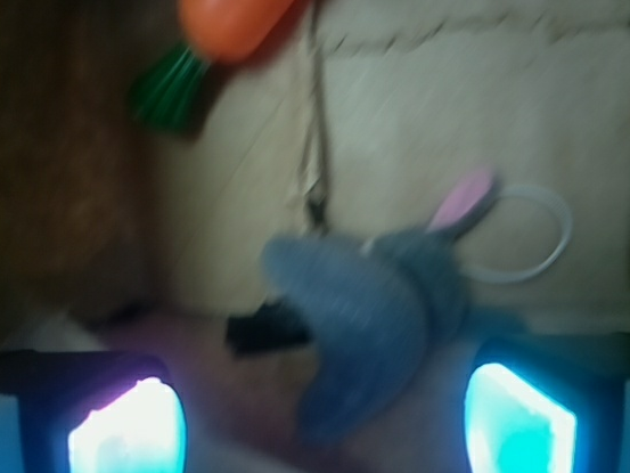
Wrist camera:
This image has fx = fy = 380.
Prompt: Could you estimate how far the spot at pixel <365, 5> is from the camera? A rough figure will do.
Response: 13 centimetres

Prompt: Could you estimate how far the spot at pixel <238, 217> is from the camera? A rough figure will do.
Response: 16 centimetres

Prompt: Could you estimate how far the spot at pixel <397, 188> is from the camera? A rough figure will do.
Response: 14 centimetres

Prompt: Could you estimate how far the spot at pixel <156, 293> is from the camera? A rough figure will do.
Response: 18 centimetres

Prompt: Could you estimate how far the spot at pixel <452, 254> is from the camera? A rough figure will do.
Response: 14 centimetres

